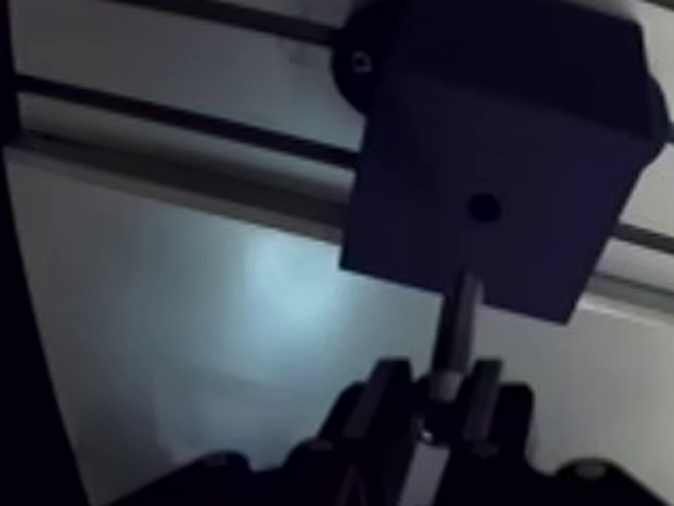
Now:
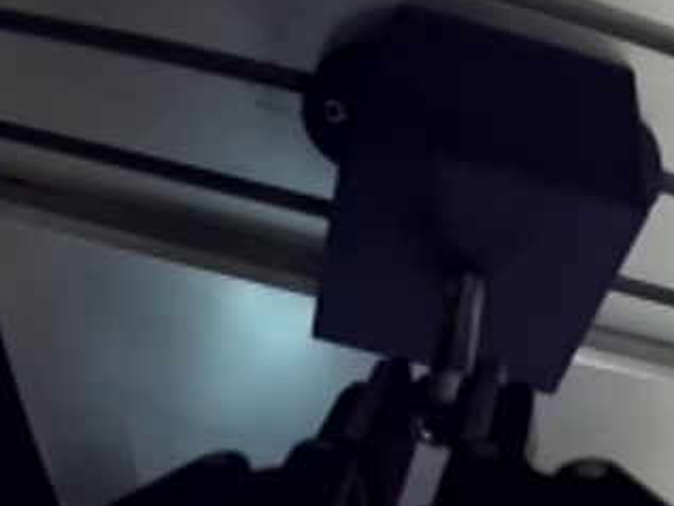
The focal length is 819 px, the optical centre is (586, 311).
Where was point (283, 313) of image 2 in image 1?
[309, 263]
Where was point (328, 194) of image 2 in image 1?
[356, 146]
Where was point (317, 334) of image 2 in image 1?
[345, 270]
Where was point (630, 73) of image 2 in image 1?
[638, 28]
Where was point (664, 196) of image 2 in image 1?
[669, 146]
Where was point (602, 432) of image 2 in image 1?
[611, 379]
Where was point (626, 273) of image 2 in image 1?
[629, 221]
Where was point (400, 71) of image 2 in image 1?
[427, 17]
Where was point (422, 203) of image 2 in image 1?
[447, 133]
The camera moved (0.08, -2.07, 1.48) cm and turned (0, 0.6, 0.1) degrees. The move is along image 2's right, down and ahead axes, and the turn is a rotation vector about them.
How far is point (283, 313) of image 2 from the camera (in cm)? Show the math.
Match in image 1: (309, 263)
Lens distortion: too large to triangulate
Depth by eye ≈ 30.2 cm
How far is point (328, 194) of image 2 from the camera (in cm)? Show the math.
Match in image 1: (356, 146)
Lens distortion: too large to triangulate
Depth by eye ≈ 27.6 cm
